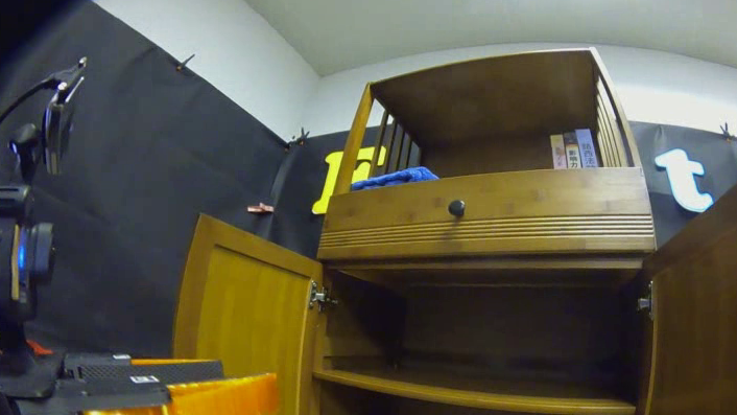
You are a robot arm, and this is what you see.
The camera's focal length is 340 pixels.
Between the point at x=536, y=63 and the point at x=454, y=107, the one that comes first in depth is the point at x=536, y=63.
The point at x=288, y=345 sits 499 mm from the camera.
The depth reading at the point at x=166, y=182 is 979 mm.
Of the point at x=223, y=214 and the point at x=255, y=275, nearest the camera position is the point at x=255, y=275.
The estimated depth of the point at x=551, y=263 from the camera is 393 mm.
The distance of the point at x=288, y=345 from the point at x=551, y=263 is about 433 mm.
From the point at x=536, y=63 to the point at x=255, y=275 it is 748 mm.
